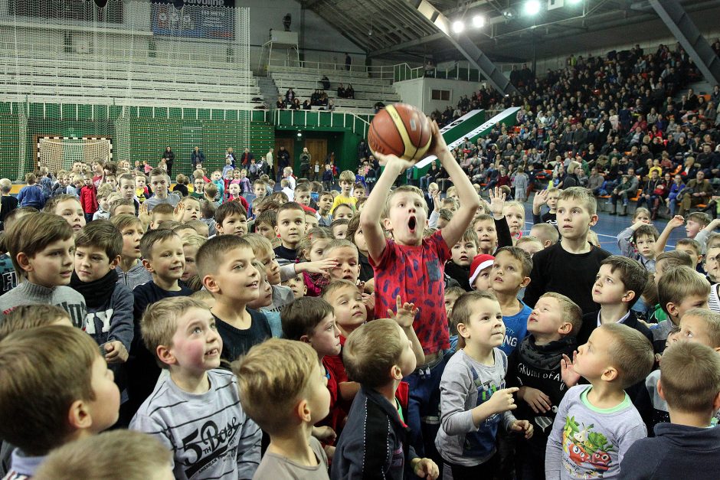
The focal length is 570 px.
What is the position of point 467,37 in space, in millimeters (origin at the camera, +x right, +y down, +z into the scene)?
(5141, -9696, 27328)

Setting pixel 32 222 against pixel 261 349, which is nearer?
pixel 261 349

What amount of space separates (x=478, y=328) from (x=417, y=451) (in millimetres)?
683

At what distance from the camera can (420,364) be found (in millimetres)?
2980

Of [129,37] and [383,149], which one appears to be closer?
[383,149]

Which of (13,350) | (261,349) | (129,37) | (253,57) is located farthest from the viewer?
(253,57)

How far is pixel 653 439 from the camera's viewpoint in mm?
2064

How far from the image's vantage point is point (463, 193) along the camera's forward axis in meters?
3.08

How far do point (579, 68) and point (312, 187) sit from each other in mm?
18525

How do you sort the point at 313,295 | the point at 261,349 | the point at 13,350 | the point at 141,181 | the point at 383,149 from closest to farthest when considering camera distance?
the point at 13,350 → the point at 261,349 → the point at 383,149 → the point at 313,295 → the point at 141,181

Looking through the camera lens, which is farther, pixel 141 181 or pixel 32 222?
pixel 141 181

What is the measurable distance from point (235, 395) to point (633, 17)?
25.0m

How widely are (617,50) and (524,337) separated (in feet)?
86.8

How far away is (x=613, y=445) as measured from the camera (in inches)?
97.7

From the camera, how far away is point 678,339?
2879 mm

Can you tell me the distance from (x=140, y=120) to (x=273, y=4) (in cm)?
1428

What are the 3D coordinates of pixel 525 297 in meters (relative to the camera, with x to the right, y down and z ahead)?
(1.25, 0.44, 4.35)

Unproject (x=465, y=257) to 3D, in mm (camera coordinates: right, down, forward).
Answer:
(902, 151, 4898)

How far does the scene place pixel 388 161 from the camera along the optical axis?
315 cm

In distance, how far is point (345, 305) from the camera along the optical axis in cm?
321

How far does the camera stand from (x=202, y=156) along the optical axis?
24812 mm

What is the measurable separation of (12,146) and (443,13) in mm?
19785

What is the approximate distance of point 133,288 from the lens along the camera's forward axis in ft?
12.9
